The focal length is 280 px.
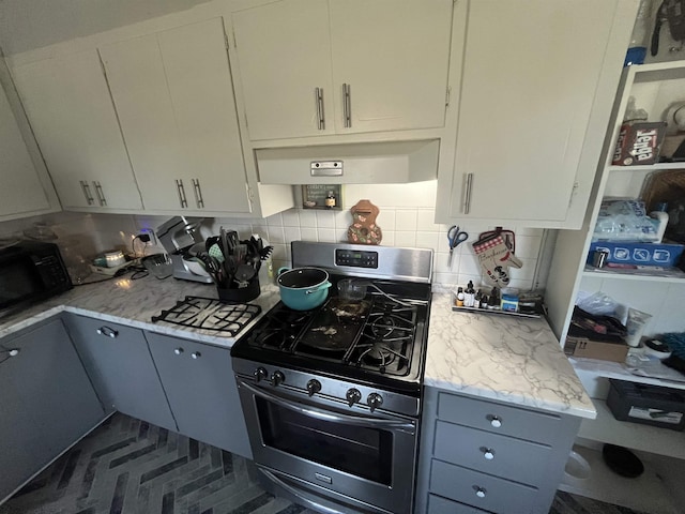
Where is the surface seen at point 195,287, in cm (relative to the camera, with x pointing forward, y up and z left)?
(167, -18, 89)

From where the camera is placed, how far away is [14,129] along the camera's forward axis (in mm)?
1485

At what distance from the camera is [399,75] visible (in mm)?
927

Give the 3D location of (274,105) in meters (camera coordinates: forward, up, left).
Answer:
(1.08, 0.60, 0.27)

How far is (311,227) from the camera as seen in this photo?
5.17ft

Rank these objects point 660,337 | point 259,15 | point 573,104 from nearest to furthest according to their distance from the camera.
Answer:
point 573,104
point 259,15
point 660,337

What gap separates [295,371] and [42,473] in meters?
1.87

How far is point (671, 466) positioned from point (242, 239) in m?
2.57

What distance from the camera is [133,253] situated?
208 cm

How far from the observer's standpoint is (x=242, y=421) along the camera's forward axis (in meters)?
1.38

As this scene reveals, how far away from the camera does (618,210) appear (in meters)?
1.04

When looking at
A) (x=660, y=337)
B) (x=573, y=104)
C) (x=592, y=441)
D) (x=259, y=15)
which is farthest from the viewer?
(x=592, y=441)

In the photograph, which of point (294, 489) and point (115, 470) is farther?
point (115, 470)

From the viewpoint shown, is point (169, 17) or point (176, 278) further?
point (176, 278)

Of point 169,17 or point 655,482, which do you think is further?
point 655,482

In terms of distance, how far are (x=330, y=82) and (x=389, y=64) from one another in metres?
0.21

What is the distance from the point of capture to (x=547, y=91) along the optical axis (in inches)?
33.1

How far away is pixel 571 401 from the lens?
823 mm

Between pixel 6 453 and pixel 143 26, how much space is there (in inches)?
85.2

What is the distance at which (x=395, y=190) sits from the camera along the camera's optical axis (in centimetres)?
135

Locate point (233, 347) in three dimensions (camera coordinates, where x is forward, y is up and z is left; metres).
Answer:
(1.12, -0.37, 0.44)

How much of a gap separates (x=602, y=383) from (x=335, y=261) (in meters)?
1.46

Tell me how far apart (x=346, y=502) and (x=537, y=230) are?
1.47m
